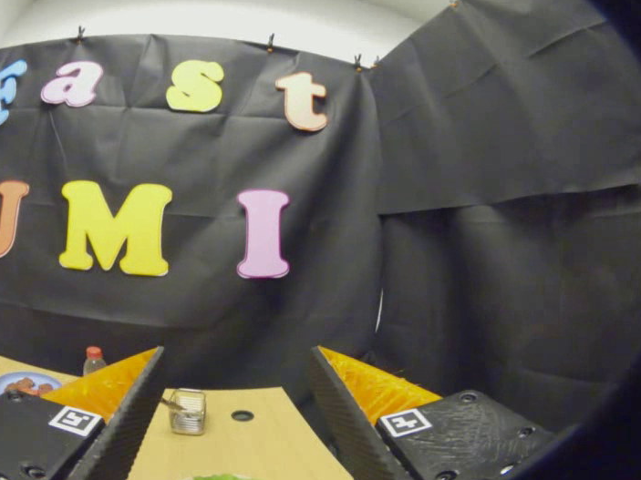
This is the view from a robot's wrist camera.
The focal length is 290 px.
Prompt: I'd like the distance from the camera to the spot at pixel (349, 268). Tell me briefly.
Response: Somewhere near 0.992 meters.

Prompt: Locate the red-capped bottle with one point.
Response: (94, 361)

